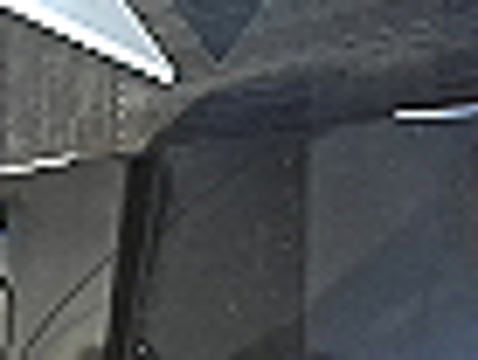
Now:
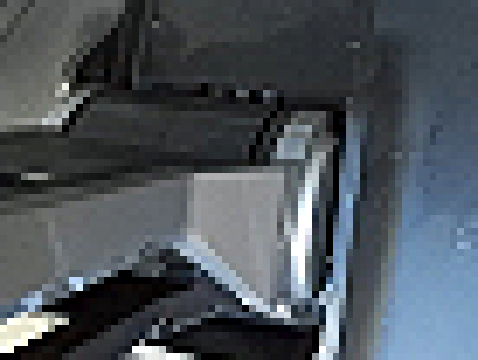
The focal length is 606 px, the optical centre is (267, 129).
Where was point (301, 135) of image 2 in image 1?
out of view
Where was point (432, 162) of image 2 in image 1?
out of view
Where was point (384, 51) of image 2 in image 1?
out of view
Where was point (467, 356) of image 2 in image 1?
out of view
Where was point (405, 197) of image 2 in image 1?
out of view
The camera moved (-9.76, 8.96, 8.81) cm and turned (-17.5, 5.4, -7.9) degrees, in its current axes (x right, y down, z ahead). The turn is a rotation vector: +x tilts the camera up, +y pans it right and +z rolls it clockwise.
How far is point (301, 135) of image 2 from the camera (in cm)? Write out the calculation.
Same point in image 1: out of view, so can't triangulate
Depth ≈ 34.0 cm
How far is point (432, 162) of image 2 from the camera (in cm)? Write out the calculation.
Same point in image 1: out of view, so can't triangulate
Depth ≈ 38.5 cm
